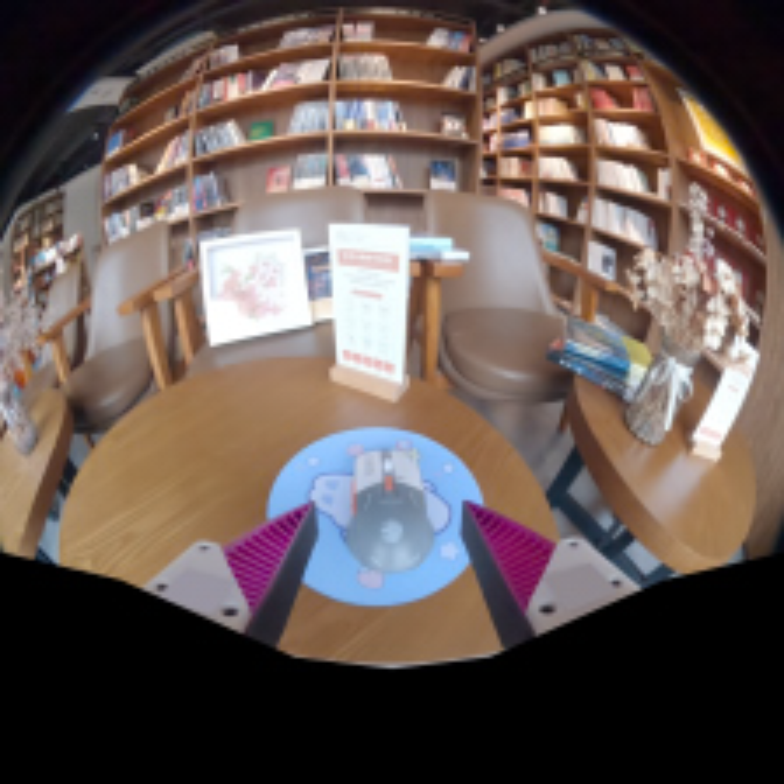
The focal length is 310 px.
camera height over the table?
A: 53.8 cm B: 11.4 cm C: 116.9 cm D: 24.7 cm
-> D: 24.7 cm
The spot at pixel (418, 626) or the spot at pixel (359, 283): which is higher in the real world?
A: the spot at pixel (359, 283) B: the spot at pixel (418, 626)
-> A: the spot at pixel (359, 283)
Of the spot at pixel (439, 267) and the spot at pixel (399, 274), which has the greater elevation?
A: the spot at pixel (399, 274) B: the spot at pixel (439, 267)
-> A: the spot at pixel (399, 274)
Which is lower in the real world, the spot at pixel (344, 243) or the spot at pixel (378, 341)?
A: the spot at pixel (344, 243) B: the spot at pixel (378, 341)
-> B: the spot at pixel (378, 341)
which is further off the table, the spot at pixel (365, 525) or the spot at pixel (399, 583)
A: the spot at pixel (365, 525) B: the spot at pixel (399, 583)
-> A: the spot at pixel (365, 525)
